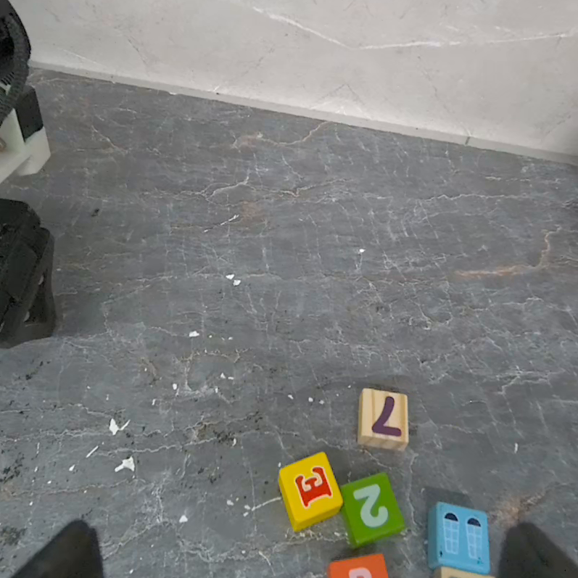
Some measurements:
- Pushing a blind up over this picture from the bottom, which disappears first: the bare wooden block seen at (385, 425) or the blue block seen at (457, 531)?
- The blue block.
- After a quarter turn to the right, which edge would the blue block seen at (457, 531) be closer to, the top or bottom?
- Bottom.
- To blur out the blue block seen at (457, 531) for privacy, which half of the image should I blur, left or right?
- Right.
